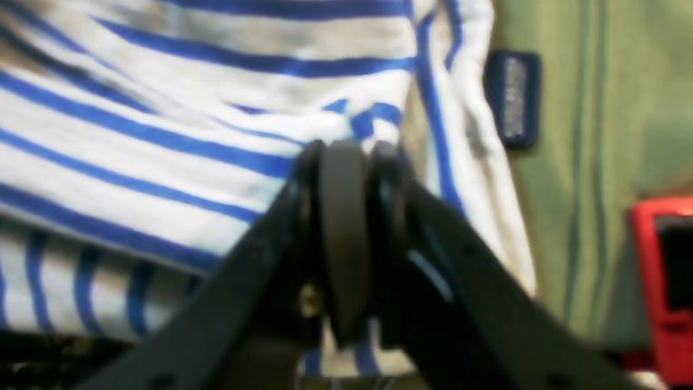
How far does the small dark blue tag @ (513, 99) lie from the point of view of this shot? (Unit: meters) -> Depth: 0.163 m.
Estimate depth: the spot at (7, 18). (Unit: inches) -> It's about 6.4 in away.
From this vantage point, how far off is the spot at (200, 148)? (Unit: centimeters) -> Estimated at 15.7 cm.
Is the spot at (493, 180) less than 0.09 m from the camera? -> no
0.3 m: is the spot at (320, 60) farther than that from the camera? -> no
